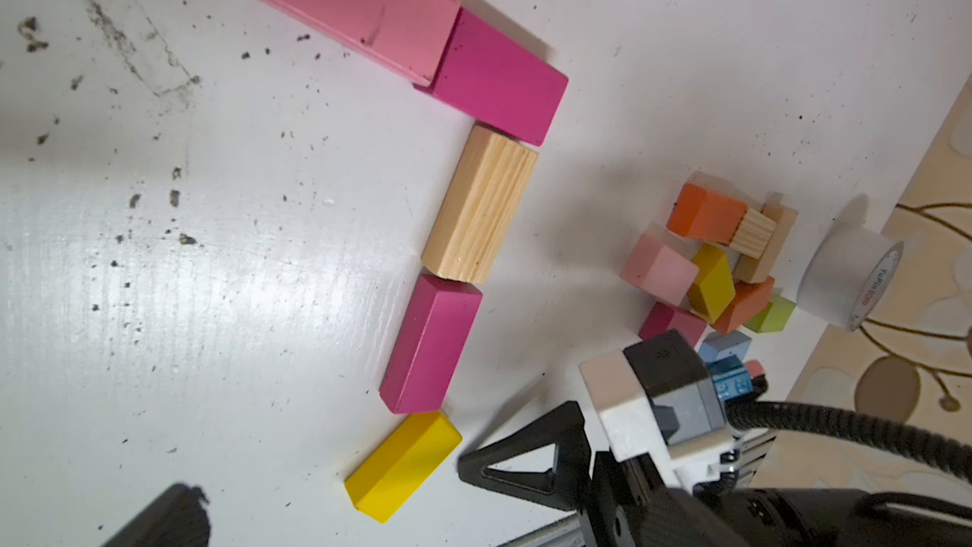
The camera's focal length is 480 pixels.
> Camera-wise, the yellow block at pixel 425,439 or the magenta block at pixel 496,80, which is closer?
The magenta block.
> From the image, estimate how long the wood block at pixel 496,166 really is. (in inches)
2.3 inches.
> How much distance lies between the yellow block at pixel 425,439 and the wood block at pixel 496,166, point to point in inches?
5.2 inches.
